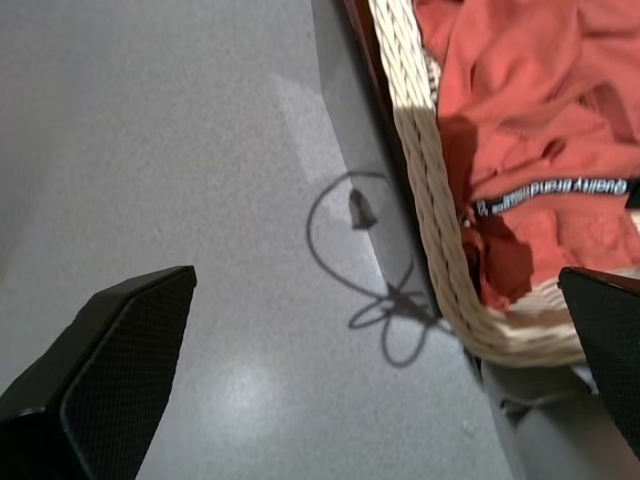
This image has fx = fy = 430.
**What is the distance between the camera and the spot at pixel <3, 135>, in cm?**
about 72.3 cm

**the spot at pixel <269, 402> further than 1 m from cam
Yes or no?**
no

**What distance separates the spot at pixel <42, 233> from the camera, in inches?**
about 28.3 in

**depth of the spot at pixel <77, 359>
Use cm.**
about 7.0 cm

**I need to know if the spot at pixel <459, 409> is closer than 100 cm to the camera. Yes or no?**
yes

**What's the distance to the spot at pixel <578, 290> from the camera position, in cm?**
about 9.9 cm

